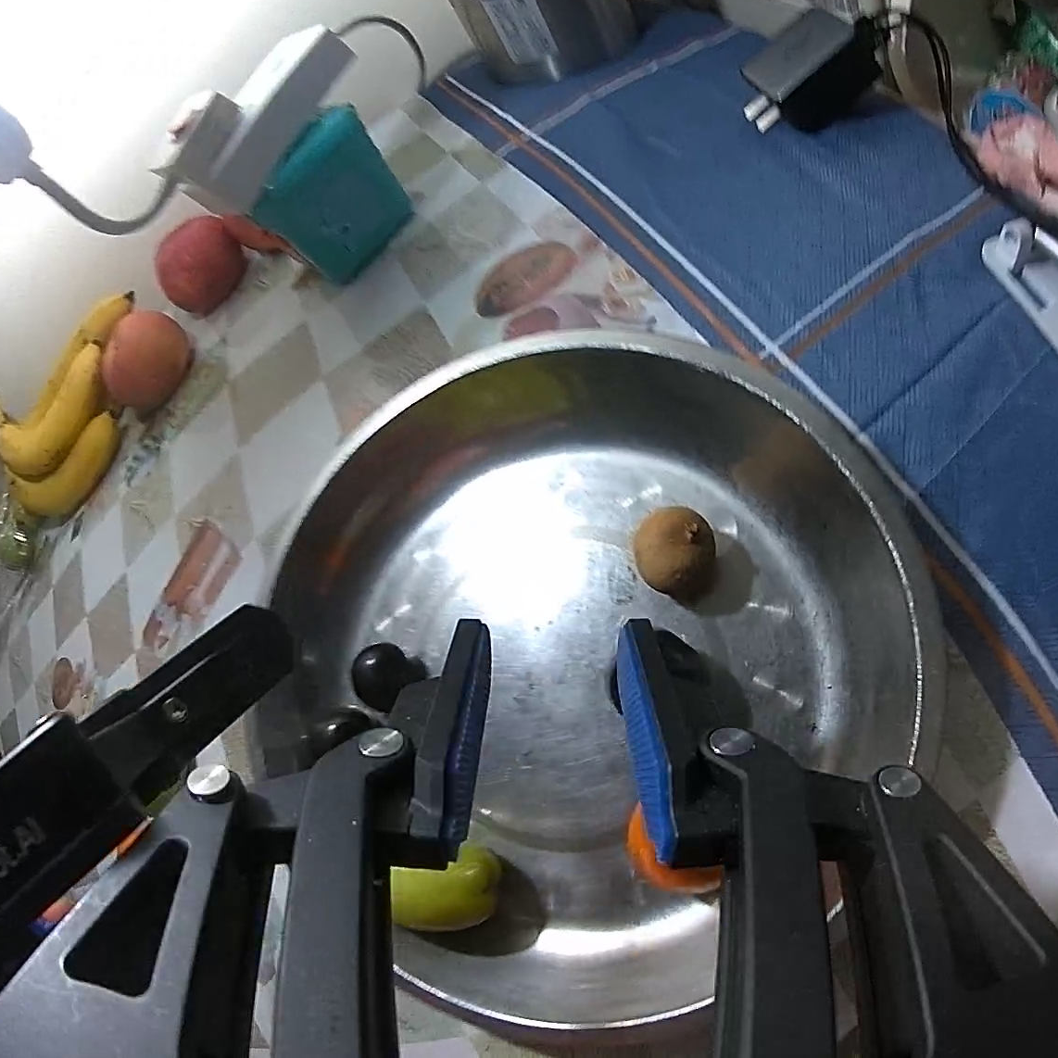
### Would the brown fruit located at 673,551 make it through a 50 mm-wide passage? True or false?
True

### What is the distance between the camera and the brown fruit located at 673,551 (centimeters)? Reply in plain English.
The brown fruit located at 673,551 is at a depth of 16.4 cm.

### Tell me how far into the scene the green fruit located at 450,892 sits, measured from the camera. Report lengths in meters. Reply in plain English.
The green fruit located at 450,892 is at a depth of 0.139 m.

